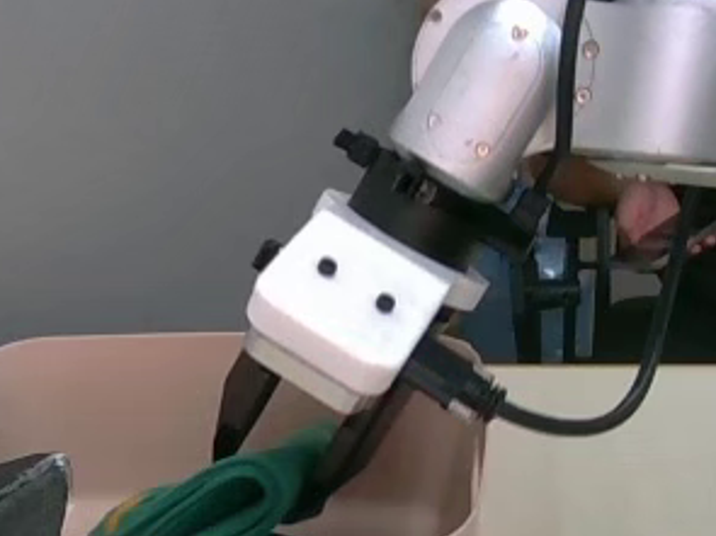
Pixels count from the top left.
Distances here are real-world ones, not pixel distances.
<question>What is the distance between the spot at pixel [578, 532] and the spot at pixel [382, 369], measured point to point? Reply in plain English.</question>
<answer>Close to 21.3 centimeters.</answer>
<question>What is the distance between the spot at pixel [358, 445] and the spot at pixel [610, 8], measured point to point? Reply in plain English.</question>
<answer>Close to 17.7 centimeters.</answer>
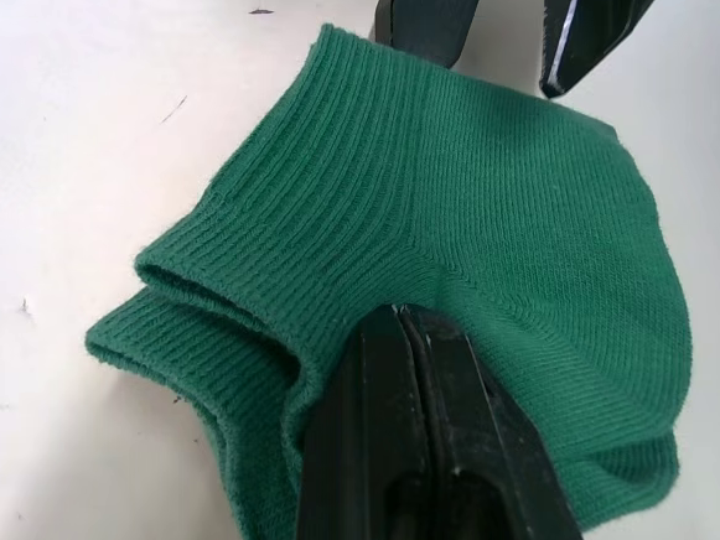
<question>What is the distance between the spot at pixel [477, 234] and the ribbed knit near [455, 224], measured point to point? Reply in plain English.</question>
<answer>Close to 0.5 centimeters.</answer>
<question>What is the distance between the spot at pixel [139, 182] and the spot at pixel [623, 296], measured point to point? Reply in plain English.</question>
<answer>Close to 11.2 centimeters.</answer>
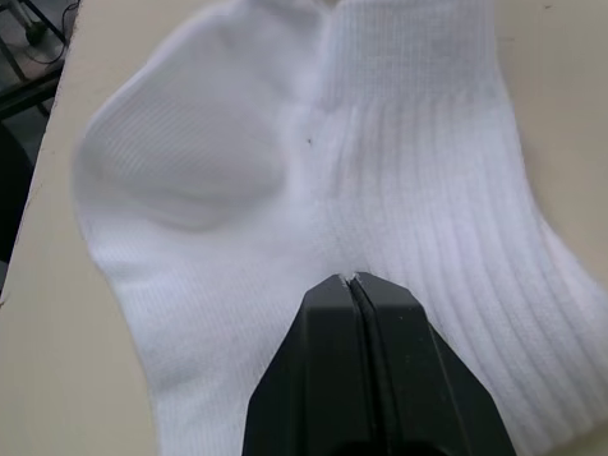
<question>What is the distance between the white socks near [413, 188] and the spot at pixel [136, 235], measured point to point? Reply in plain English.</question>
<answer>Close to 6.6 centimeters.</answer>
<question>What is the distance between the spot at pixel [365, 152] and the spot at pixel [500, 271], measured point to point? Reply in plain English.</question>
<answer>Close to 4.0 centimeters.</answer>
